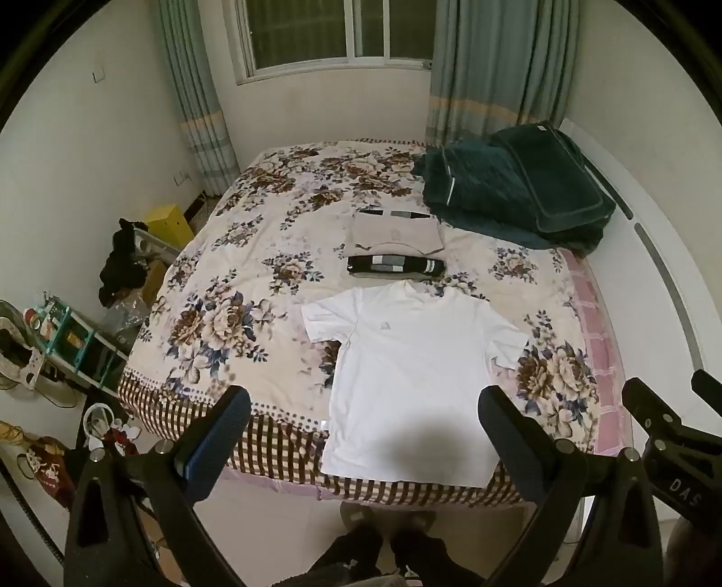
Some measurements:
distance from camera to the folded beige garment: 28 in.
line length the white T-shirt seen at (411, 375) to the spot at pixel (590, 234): 33 in.
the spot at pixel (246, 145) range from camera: 62 in.
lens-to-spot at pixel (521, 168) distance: 32 in.
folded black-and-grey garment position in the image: (395, 266)
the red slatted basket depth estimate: Not in this picture.
